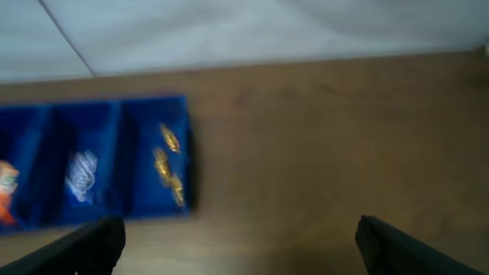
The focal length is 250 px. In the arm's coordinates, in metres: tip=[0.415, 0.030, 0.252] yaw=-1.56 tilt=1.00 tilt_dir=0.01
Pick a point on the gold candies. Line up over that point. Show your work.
Gold candies: pixel (164, 165)
Spot straight below the gripper: (241, 259)
Offset right in the picture ≈ -0.122 m
Offset up in the picture ≈ 0.126 m
Picture right, in the arm's axes = (cos(yaw), sin(yaw)) = (cos(-1.56), sin(-1.56)) = (0.011, -1.000)
Picture up, in the arm's axes = (-sin(yaw), cos(yaw)) = (1.000, 0.011)
Move = offset right × picture right + offset up × picture up = -0.122 × (0.011, -1.000) + 0.126 × (1.000, 0.011) = (0.125, 0.123) m
Goal = tip + move = (0.415, 0.030) + (0.125, 0.123) = (0.540, 0.153) m
Length of the move = √(0.125² + 0.123²) = 0.175 m
Lined up to begin with (within 0.02 m)? 0.175 ≥ 0.02, so no
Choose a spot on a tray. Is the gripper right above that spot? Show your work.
Tray: pixel (186, 157)
Spot straight below the gripper: (241, 259)
Offset right in the picture ≈ -0.075 m
Offset up in the picture ≈ 0.112 m
Picture right, in the arm's axes = (cos(yaw), sin(yaw)) = (cos(-1.56), sin(-1.56)) = (0.011, -1.000)
Picture up, in the arm's axes = (-sin(yaw), cos(yaw)) = (1.000, 0.011)
Move = offset right × picture right + offset up × picture up = -0.075 × (0.011, -1.000) + 0.112 × (1.000, 0.011) = (0.111, 0.076) m
Goal = tip + move = (0.415, 0.030) + (0.111, 0.076) = (0.526, 0.106) m
Length of the move = √(0.111² + 0.076²) = 0.135 m
Lined up (within 0.02 m)? 0.135 ≥ 0.02, so no
